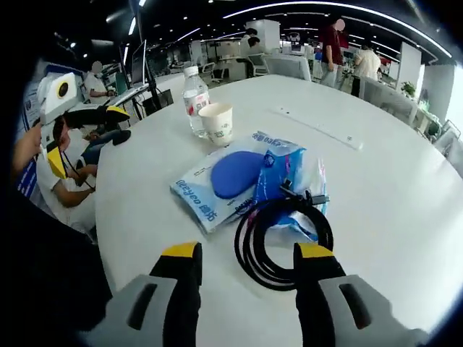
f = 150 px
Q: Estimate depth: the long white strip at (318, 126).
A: Maybe 37.5 cm.
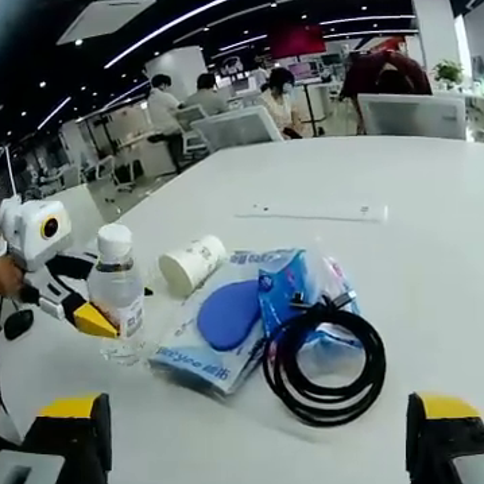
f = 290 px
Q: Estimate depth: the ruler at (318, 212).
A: Maybe 52.2 cm.
